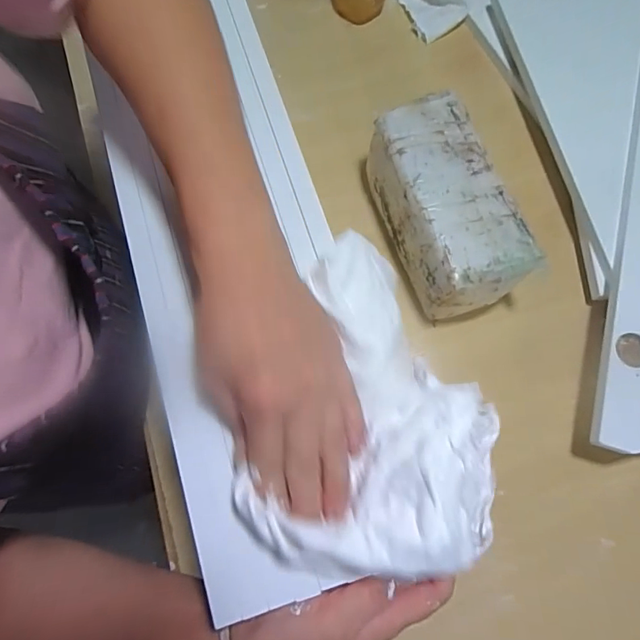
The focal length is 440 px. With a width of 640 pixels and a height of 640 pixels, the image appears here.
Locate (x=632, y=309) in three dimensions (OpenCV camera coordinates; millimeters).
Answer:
(350, -12, 493)

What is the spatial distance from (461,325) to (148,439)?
0.36 m

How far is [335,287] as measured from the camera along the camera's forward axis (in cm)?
27.3

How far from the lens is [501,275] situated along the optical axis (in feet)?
1.36

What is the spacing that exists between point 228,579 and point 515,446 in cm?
30.3

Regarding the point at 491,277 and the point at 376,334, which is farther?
the point at 491,277

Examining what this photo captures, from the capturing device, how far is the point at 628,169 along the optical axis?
0.53 meters

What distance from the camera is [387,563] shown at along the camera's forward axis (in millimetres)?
220

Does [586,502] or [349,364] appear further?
[586,502]

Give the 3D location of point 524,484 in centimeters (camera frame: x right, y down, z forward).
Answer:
(20.0, 16.1, 42.9)

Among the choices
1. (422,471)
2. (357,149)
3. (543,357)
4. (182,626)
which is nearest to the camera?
(422,471)

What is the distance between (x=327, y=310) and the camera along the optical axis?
10.64 inches

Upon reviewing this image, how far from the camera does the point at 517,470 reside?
0.43m

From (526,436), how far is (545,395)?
4.7 centimetres

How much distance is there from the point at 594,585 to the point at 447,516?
313 mm

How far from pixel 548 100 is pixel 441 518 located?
59.3 centimetres

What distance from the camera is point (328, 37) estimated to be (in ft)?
1.96

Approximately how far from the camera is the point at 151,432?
1.512 ft

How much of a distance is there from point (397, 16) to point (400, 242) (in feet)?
1.23

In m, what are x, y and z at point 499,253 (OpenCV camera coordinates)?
(0.168, -0.063, 0.412)

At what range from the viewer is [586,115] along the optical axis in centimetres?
56.1

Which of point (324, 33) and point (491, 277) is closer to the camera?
point (491, 277)

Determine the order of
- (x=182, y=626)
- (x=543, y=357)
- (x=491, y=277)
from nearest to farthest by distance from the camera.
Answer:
(x=182, y=626)
(x=491, y=277)
(x=543, y=357)
